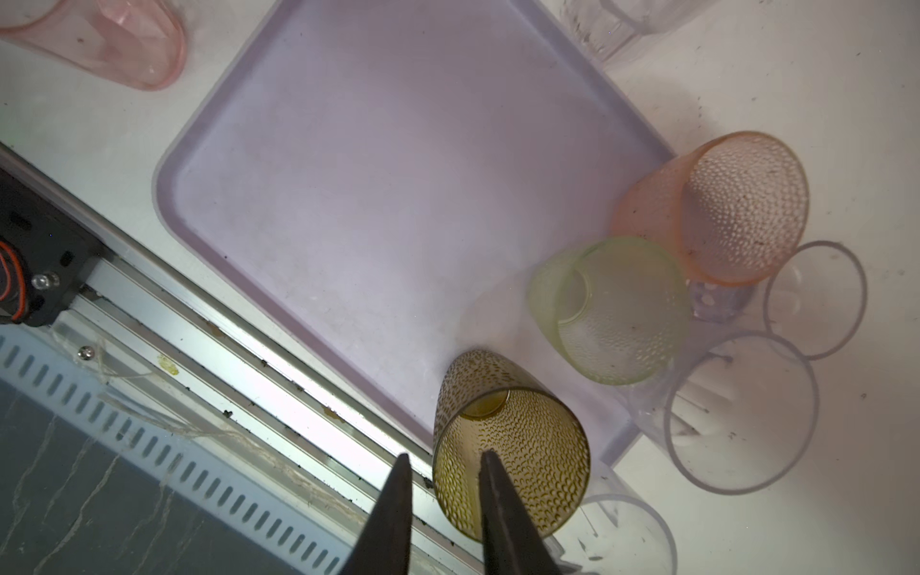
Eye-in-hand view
> If the olive-brown dimpled translucent tumbler near [500, 412] is to end up where the pink translucent tumbler near [120, 39] is now, must it go left or right in the camera view?
Left.
> Camera's view: is rightward or leftward the way to push the olive-brown dimpled translucent tumbler near [500, 412] so it ends up touching the pink translucent tumbler near [120, 39]?
Leftward.
